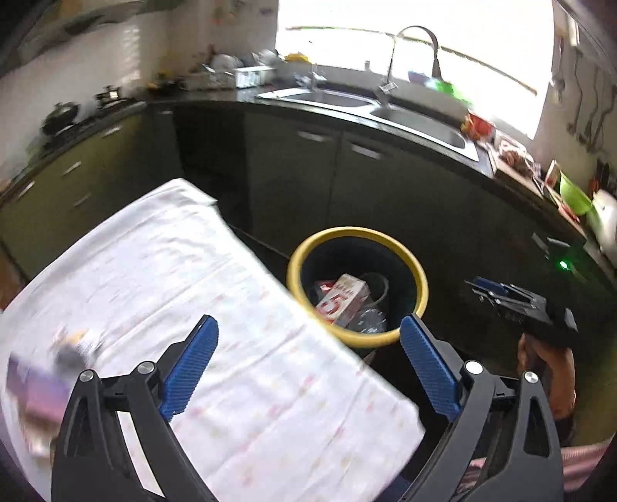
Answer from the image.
Q: How far does the camera sit from the white cloth-covered table seen at <193, 289>, in cm?
A: 28.4 centimetres
Q: Which sits closer to the camera, point <224, 290> or the yellow-rimmed dark blue plastic bin seen at <357, 231>, in this frame?
A: point <224, 290>
Q: Estimate depth: the red-and-white carton seen at <341, 301>. [cm]
A: 40.1 centimetres
Q: Please determine how far apart the yellow-rimmed dark blue plastic bin seen at <357, 231> and the white cloth-covered table seen at <193, 289> are. [cm]
A: 30.8 centimetres
Q: Is point <188, 83> at a shallower depth than point <332, 195>?
A: no
